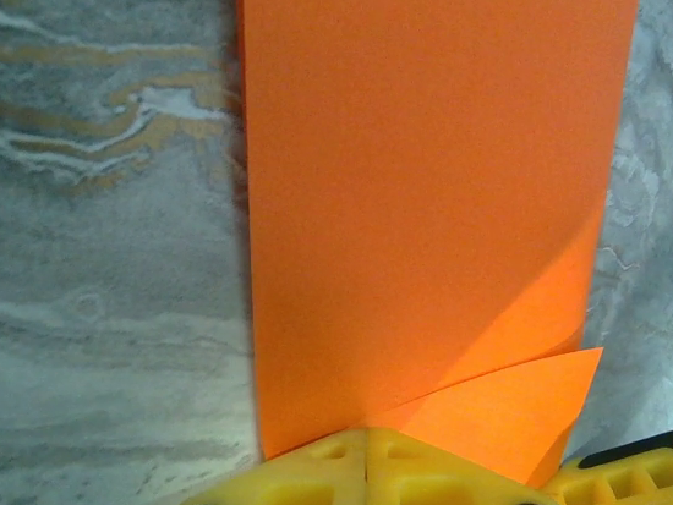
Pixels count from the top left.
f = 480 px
Sideways and up-down adjustment to point the claw at the paper at (x=435, y=188)? (in centimetres)
Answer:
1.3 cm right, then 4.8 cm up
What is the projected distance from the fingertips to the paper at (x=435, y=188) along the approach direction? (in centimetres)
Answer:
1.9 cm
